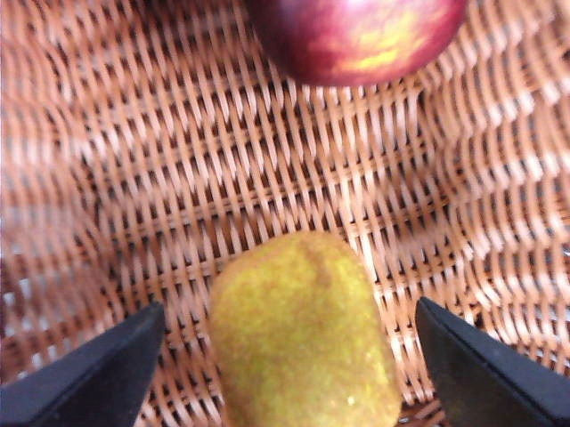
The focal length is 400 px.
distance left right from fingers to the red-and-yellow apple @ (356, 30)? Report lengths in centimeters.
1.6 centimeters to the right
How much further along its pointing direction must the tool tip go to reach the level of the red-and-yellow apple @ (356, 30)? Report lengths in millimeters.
10 millimeters
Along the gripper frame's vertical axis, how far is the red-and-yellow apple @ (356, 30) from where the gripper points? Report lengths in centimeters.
7.9 centimeters up
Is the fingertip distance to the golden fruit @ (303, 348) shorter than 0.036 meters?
Yes
